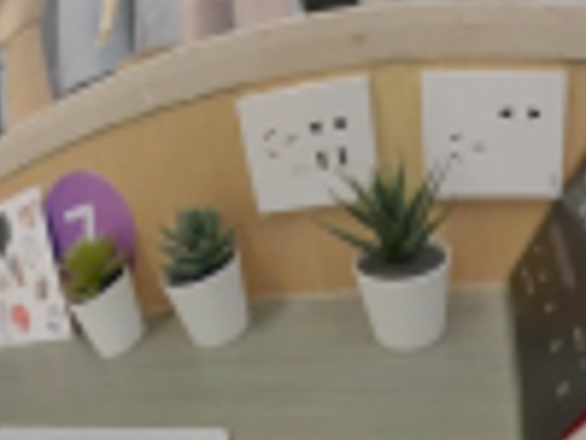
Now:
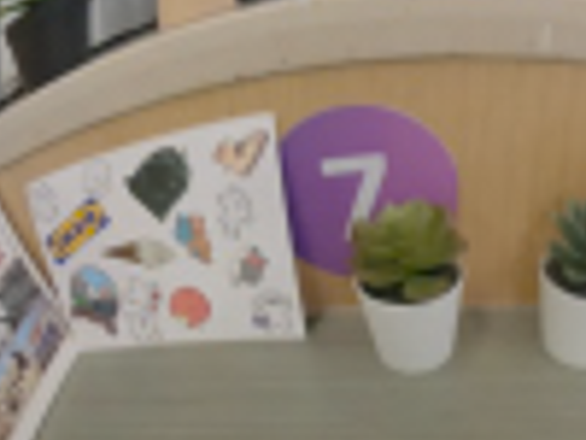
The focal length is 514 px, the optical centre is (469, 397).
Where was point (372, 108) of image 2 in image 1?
[79, 173]
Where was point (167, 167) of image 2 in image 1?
[1, 224]
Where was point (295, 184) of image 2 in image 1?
[56, 230]
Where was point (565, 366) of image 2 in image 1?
[197, 346]
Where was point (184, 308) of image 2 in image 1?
[18, 318]
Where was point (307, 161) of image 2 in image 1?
[58, 213]
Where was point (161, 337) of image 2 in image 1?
[11, 339]
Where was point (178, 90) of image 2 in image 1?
[1, 176]
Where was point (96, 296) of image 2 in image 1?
out of view
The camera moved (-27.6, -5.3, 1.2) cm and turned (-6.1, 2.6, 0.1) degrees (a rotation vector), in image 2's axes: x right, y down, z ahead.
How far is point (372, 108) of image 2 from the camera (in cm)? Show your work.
Match in image 1: (79, 173)
Lens distortion: too large to triangulate
Depth ~ 24.3 cm
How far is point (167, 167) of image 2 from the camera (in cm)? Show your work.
Match in image 1: (1, 224)
Lens distortion: too large to triangulate
Depth ~ 24.9 cm
